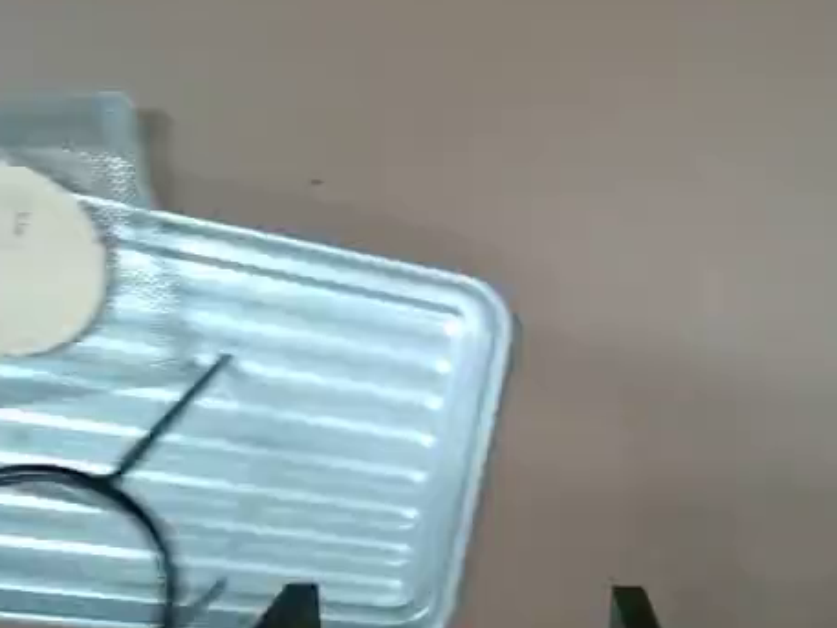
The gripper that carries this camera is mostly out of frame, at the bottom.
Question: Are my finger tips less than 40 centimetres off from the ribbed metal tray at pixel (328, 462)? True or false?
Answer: True.

